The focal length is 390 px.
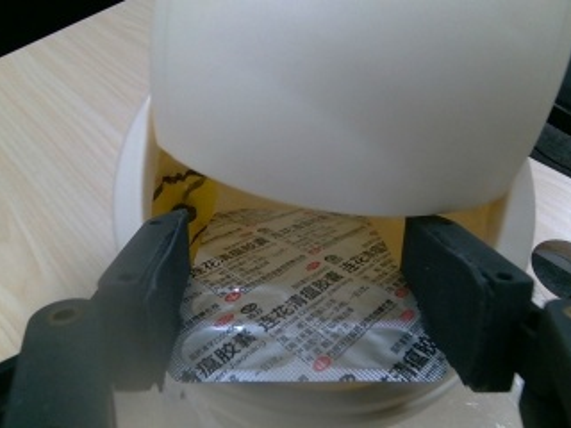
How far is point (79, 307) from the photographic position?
6.2cm

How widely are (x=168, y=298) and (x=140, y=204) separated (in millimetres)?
36

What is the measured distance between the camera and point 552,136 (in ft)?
4.046

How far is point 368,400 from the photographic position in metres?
0.091

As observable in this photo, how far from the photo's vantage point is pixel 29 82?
388 mm

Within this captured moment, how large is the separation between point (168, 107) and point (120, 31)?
0.426 meters

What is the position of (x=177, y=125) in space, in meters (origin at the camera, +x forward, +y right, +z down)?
(0.100, -0.028, -0.023)

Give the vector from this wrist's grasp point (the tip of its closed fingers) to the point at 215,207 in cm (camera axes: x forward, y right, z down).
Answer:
(6.8, -3.5, -0.9)

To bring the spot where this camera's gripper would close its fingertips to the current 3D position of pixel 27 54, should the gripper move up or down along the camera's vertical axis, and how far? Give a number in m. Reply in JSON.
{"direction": "up", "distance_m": 0.187}

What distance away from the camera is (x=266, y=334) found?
82 millimetres

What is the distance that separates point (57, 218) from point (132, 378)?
0.271m

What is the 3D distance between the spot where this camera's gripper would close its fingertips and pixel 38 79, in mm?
412

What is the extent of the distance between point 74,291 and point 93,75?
0.817ft

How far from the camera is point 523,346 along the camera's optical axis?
69 mm

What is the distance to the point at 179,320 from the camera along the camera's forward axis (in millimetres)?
84

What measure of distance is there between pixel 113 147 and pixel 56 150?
0.052 m

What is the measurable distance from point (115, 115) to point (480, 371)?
0.372 metres

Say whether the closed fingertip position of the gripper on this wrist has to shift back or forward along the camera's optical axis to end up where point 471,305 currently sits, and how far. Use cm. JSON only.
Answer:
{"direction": "back", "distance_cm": 4.0}

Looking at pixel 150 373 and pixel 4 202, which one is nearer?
pixel 150 373

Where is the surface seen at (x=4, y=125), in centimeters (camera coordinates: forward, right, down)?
(35.2, -26.9, -8.5)

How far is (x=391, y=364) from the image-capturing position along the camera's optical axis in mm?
81

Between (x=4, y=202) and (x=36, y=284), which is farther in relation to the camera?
(x=4, y=202)

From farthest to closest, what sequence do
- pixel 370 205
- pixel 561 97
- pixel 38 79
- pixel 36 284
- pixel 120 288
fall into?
pixel 561 97 → pixel 38 79 → pixel 36 284 → pixel 370 205 → pixel 120 288

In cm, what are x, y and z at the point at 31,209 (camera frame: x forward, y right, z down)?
(29.8, -20.4, -0.4)

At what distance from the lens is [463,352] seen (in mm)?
75

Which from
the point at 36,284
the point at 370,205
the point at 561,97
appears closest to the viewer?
the point at 370,205
